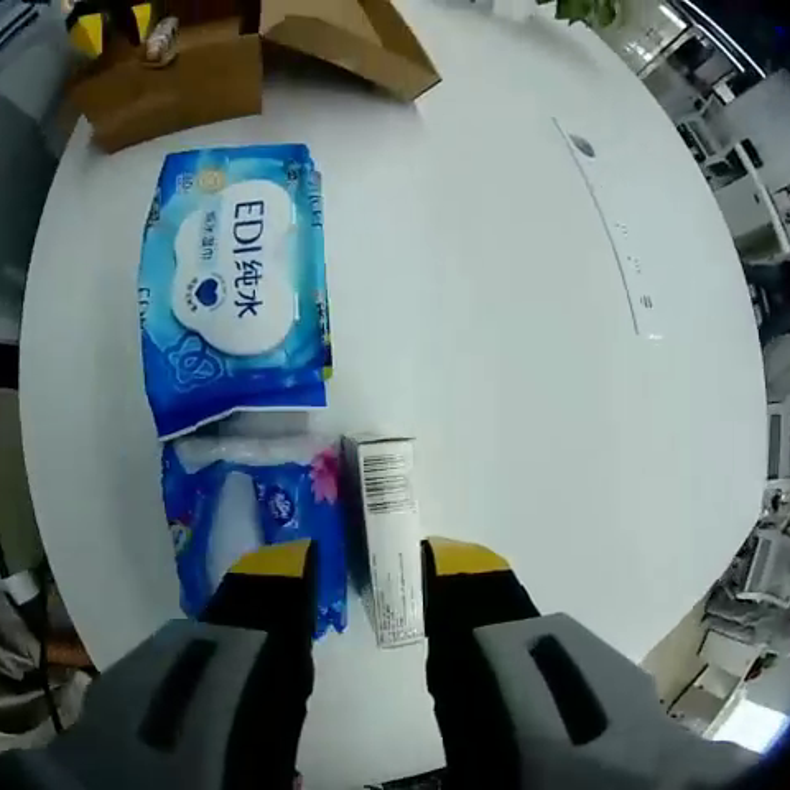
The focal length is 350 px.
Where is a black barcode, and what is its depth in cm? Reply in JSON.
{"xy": [387, 481], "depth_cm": 15.4}
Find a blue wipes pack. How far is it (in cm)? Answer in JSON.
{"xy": [229, 283], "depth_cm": 17.6}
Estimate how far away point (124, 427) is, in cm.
19.0
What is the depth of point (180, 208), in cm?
17.6
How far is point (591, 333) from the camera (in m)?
0.255
